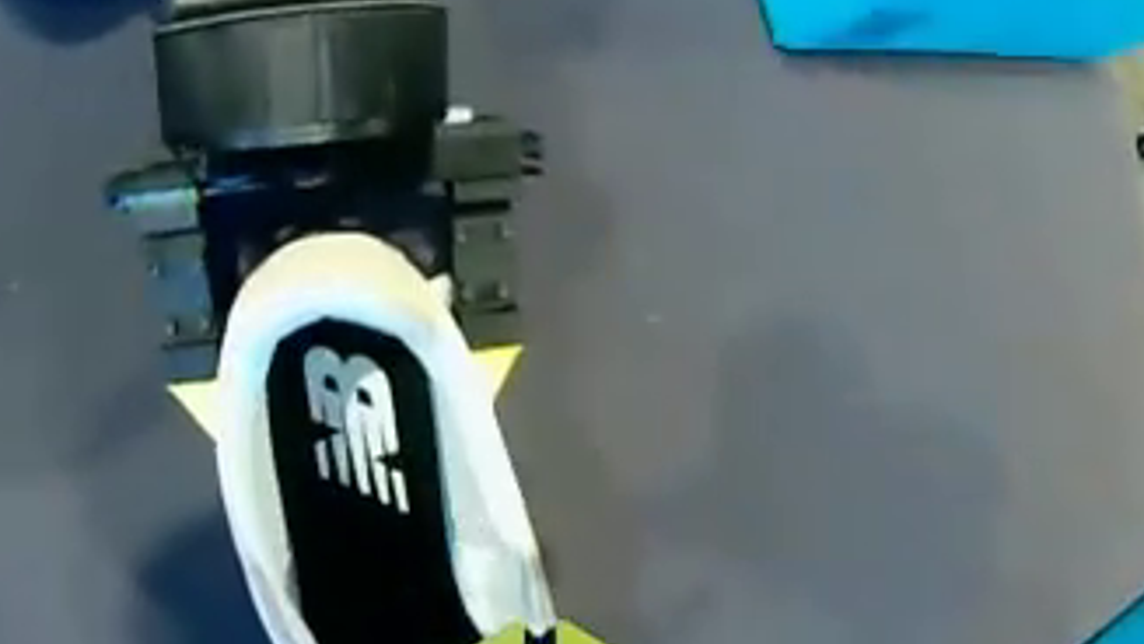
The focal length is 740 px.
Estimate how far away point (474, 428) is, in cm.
21.2
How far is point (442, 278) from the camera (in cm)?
23.0
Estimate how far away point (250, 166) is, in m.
0.201
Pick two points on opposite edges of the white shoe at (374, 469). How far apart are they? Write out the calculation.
True size ≈ 8.2 cm
Endpoints: (228, 515), (499, 431)
Size in pixels = sqrt((499 - 228)^2 + (515 - 431)^2) = 284 px
